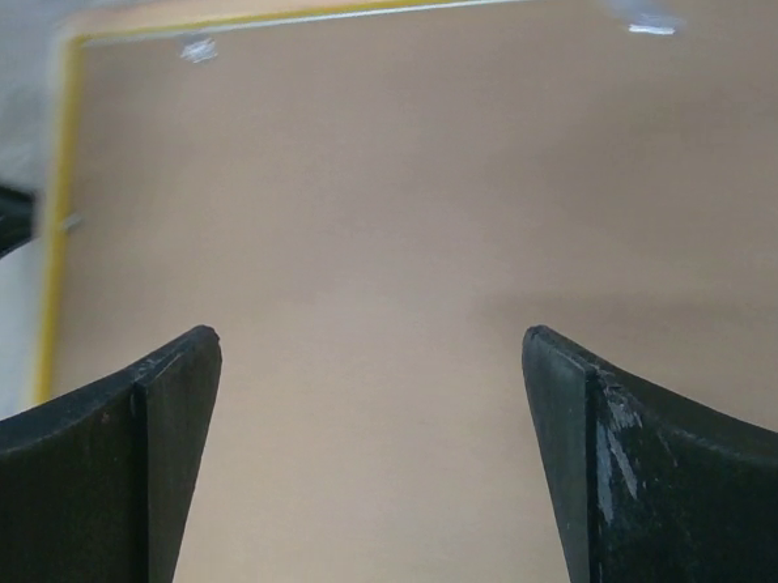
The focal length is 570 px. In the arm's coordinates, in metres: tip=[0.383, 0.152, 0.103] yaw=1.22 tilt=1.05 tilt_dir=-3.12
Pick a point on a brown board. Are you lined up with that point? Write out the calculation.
Brown board: at (409, 183)
Where the gripper would land, going straight down: (493, 325)
Offset right in the picture ≈ -0.037 m
Offset up in the picture ≈ 0.059 m
Picture right, in the arm's axes = (cos(yaw), sin(yaw)) = (cos(1.22), sin(1.22)) = (0.344, 0.939)
Picture up, in the arm's axes = (-sin(yaw), cos(yaw)) = (-0.939, 0.344)
Move = offset right × picture right + offset up × picture up = -0.037 × (0.344, 0.939) + 0.059 × (-0.939, 0.344) = (-0.068, -0.014) m
Goal = tip + move = (0.383, 0.152) + (-0.068, -0.014) = (0.315, 0.138) m
Distance to move = √((-0.068)² + (-0.014)²) = 0.069 m
Lined up (within 0.02 m)? 0.069 ≥ 0.02, so no
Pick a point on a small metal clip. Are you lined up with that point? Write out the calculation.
Small metal clip: at (637, 8)
Where the gripper would land, going straight down: (493, 325)
Offset right in the picture ≈ 0.055 m
Offset up in the picture ≈ 0.113 m
Picture right, in the arm's axes = (cos(yaw), sin(yaw)) = (cos(1.22), sin(1.22)) = (0.344, 0.939)
Picture up, in the arm's axes = (-sin(yaw), cos(yaw)) = (-0.939, 0.344)
Move = offset right × picture right + offset up × picture up = 0.055 × (0.344, 0.939) + 0.113 × (-0.939, 0.344) = (-0.087, 0.091) m
Goal = tip + move = (0.383, 0.152) + (-0.087, 0.091) = (0.296, 0.243) m
Distance to move = √((-0.087)² + 0.091²) = 0.126 m
Lined up (within 0.02 m)? 0.126 ≥ 0.02, so no
